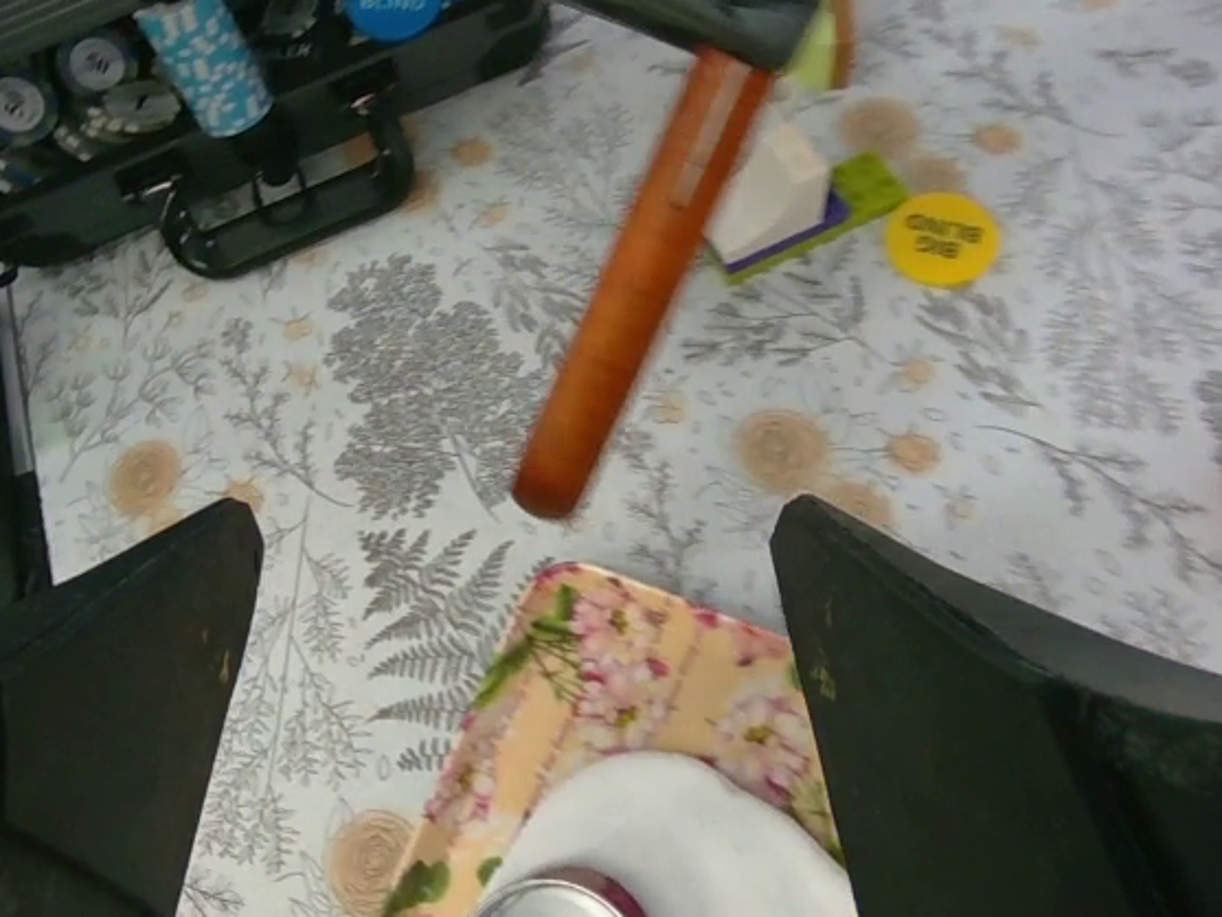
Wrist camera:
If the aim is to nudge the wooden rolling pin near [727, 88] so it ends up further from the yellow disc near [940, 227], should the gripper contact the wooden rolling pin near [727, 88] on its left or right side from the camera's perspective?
Right

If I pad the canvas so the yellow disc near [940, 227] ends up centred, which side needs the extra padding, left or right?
Right

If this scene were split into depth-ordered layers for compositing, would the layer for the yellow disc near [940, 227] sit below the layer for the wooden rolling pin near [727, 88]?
Yes

